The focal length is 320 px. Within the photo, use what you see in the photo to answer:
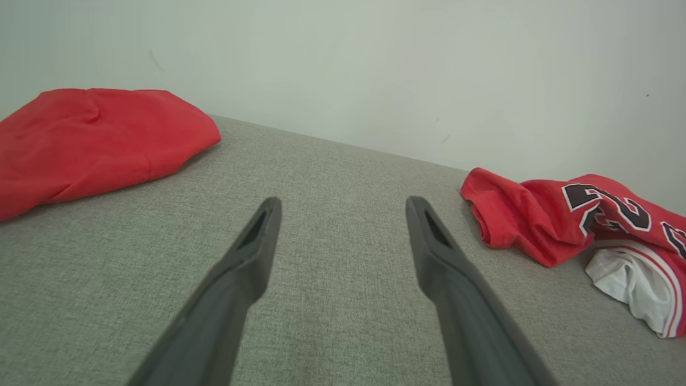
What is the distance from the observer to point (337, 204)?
0.293 metres

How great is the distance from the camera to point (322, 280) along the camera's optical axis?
0.723 feet

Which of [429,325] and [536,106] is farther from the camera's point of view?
[536,106]

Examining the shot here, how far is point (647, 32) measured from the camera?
1.806 feet

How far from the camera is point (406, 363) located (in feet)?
0.626

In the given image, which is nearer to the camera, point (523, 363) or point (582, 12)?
point (523, 363)

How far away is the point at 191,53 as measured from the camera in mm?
516

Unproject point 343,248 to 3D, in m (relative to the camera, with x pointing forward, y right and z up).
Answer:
(0.249, 0.000, -0.043)

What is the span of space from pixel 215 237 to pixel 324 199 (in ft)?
0.344

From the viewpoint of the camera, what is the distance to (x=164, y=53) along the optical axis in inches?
20.21

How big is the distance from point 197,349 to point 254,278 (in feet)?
0.085

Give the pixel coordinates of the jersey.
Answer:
(602, 224)

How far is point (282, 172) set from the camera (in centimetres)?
32.0

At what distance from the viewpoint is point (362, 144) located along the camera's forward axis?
62.0 cm

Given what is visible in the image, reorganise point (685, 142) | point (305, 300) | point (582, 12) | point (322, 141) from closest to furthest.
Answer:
point (305, 300), point (322, 141), point (582, 12), point (685, 142)

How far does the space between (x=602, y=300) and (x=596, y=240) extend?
0.060 meters

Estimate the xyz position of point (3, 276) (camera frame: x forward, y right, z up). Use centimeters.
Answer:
(16.8, -19.2, -4.8)

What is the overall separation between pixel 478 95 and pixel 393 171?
0.314 metres
